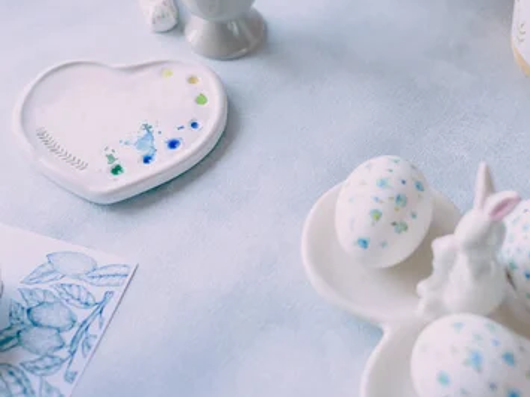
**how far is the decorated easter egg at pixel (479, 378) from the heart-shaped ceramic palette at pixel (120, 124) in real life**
25.0 centimeters

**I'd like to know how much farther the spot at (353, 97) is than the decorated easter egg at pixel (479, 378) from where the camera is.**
17.2 centimeters

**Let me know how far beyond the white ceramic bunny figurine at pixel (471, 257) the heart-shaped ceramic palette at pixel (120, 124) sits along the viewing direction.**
12.9 centimeters

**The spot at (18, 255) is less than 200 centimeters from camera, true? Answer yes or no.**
yes

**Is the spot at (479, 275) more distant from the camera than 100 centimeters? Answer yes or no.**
no

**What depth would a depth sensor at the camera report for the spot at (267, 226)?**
68.3 centimeters

